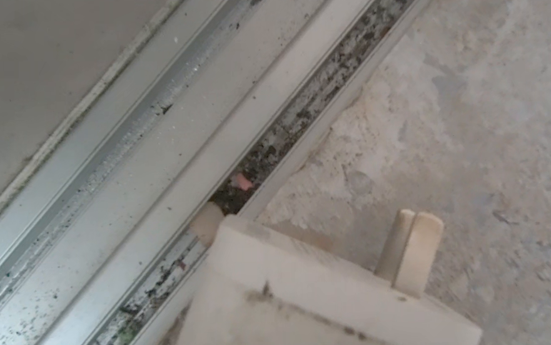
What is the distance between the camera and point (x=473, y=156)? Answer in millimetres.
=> 107
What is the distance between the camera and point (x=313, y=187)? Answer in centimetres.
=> 10.5
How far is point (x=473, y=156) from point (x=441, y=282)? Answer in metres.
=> 0.032
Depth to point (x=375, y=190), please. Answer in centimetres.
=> 10.6
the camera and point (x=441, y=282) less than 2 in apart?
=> No.
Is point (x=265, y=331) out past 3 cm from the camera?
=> Yes.
